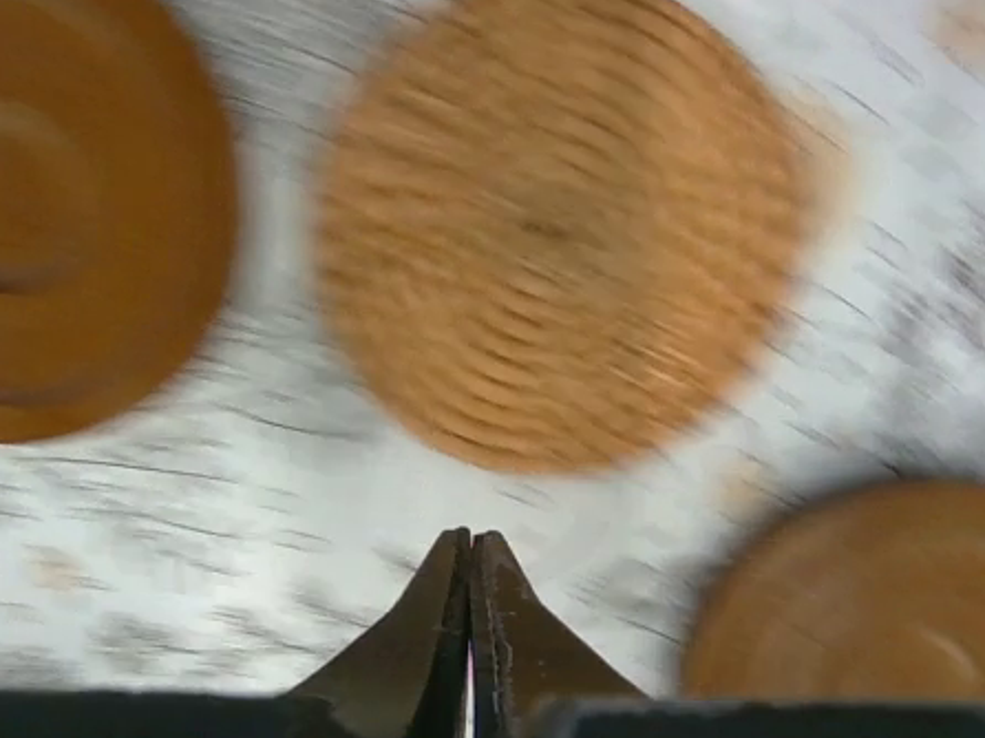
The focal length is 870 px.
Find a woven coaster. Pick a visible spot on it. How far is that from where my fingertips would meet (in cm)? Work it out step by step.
Where the fingertips would meet: at (472, 553), depth ≈ 14.9 cm
Woven coaster: at (559, 235), depth ≈ 18.6 cm
Ahead = object depth − fingertip depth = 18.6 − 14.9 = 3.7 cm
Right of the fingertips ≈ 1.9 cm
Down from the fingertips ≈ -6.4 cm
Total distance = √(ahead² + right² + down²) = √(3.7² + 1.9² + (-6.4)²) = 7.6 cm
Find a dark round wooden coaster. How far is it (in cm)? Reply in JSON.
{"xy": [897, 591], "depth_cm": 20.0}
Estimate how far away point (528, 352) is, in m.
0.193
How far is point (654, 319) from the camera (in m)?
0.190
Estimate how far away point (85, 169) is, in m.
0.182
